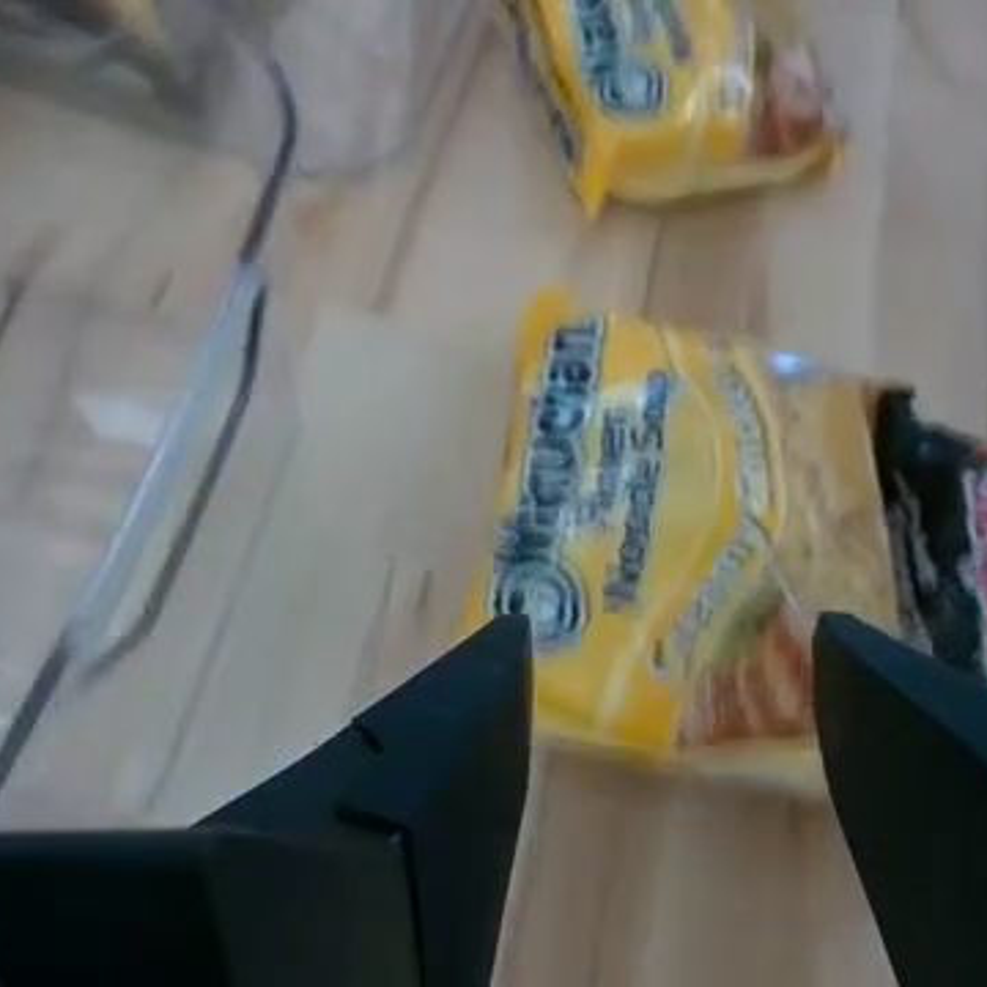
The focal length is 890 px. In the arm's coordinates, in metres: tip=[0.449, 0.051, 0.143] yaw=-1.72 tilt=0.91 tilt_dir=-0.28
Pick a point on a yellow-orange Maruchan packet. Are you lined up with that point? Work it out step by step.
Yellow-orange Maruchan packet: pixel (686, 503)
Going straight down, the gripper lands at: (544, 855)
Offset right in the image ≈ 0.026 m
Offset up in the image ≈ 0.073 m
Image right, in the arm's axes = (cos(yaw), sin(yaw)) = (cos(-1.72), sin(-1.72)) = (-0.149, -0.989)
Image up, in the arm's axes = (-sin(yaw), cos(yaw)) = (0.989, -0.149)
Move = offset right * image right + offset up * image up = 0.026 * (-0.149, -0.989) + 0.073 * (0.989, -0.149) = (0.068, -0.037) m
New position = tip + move = (0.449, 0.051) + (0.068, -0.037) = (0.517, 0.014) m
Length of the move = sqrt(0.068^2 + (-0.037)^2) = 0.077 m
Lined up (within 0.02 m)? 0.077 >= 0.02, so no
